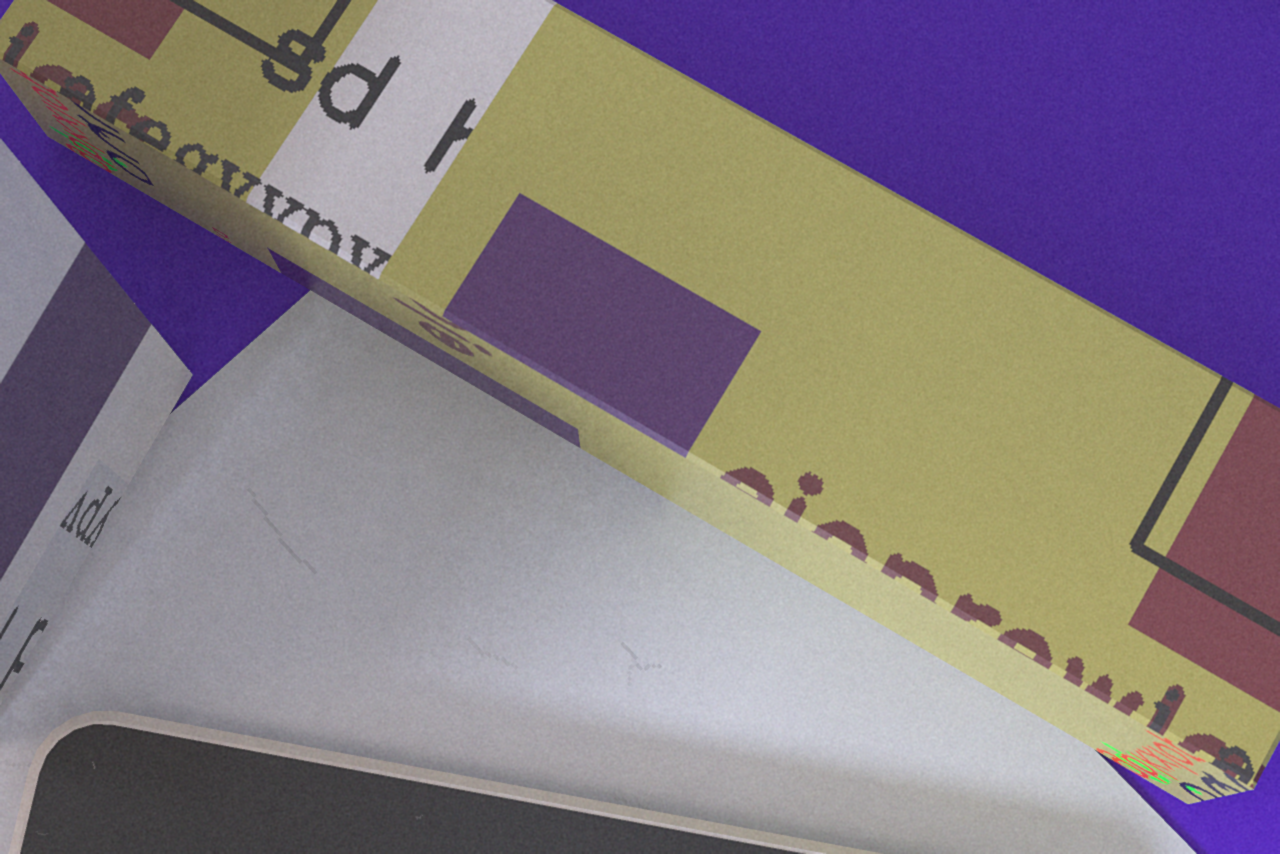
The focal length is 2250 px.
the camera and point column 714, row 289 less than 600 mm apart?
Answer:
Yes.
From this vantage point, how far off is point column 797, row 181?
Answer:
Approximately 301 mm.
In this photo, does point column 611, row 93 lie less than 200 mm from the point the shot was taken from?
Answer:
No.
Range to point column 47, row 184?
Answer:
Approximately 339 mm.
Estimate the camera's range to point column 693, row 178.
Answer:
Approximately 301 mm.
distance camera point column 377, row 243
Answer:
Approximately 299 mm.
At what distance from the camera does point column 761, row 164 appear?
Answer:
Approximately 301 mm.
